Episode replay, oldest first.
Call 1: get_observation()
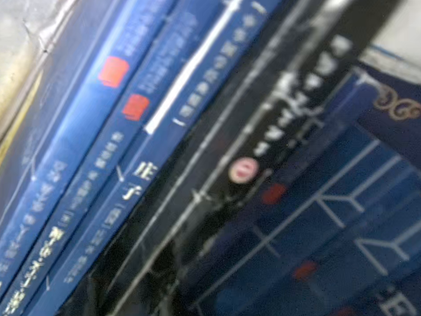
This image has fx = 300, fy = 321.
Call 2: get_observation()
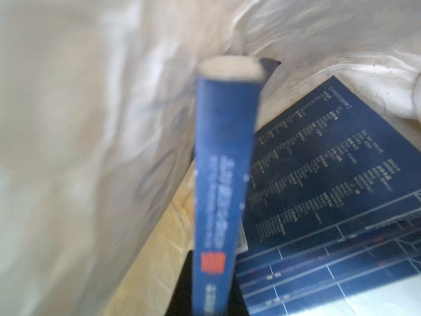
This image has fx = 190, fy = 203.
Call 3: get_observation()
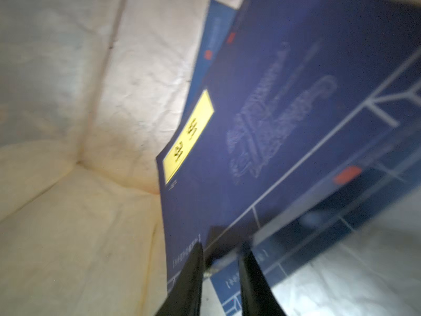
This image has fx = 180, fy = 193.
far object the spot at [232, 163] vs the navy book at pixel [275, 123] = The spot at [232, 163].
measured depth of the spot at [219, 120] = 0.123 m.
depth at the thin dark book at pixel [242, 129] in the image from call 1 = 0.066 m.
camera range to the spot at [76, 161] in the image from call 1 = 0.068 m.
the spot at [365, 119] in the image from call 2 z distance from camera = 0.161 m.
